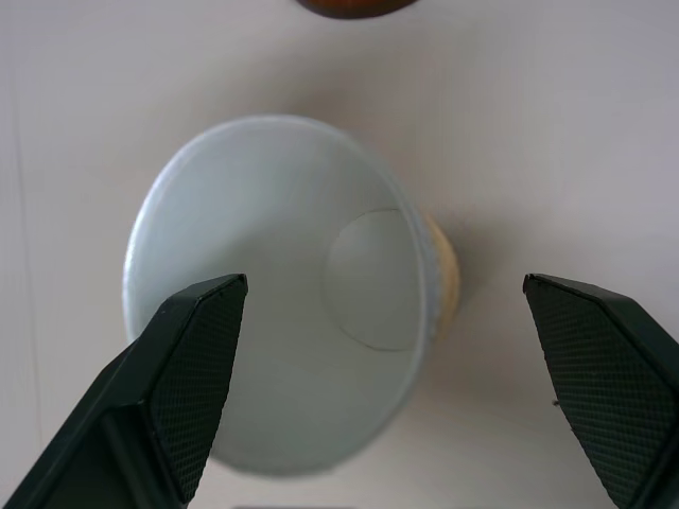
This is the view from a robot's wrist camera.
<question>Say the depth of pixel [285, 220]. Answer in a sentence.</question>
<answer>It's 13.1 cm away.</answer>
<question>How far away from the viewer does pixel [664, 363] sit? Tell me briefly.</question>
<answer>Approximately 6.1 cm.</answer>
<question>What is the distance between the camera and pixel [193, 484]? Tell me briefly.</question>
<answer>Around 7.0 cm.</answer>
<question>Is pixel [377, 37] located more distant from the camera compared to pixel [27, 130]? True or false?</question>
<answer>false</answer>
<question>In this image, is pixel [285, 159] over 7 cm away from the camera? True or false?</question>
<answer>true</answer>
<question>Camera-to-pixel [543, 246] range? Answer in a sentence.</question>
<answer>Pixel [543, 246] sits about 14.0 cm away.</answer>
